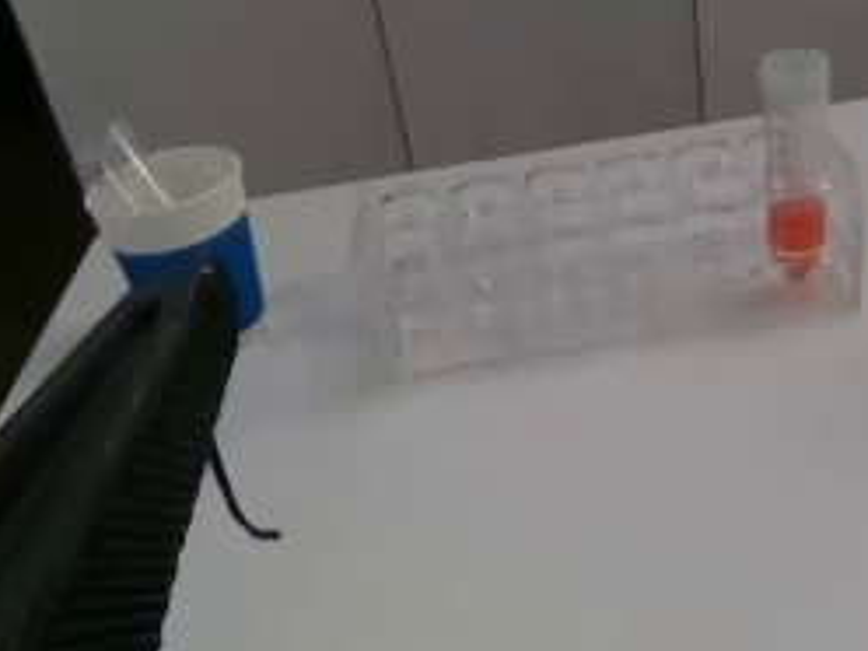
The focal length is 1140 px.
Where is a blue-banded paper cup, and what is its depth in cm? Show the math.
Location: (180, 236)
Edge pixels: (116, 256), (250, 232)
Size in pixels = √((250 − 116)² + (256 − 232)²) = 136 px
True size ≈ 6.5 cm
Distance = focal length × true size ÷ size in pixels = 1140 × 6.5 ÷ 136 = 54.5 cm
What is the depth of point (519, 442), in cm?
50.0
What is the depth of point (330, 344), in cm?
58.6
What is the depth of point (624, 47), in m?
1.465
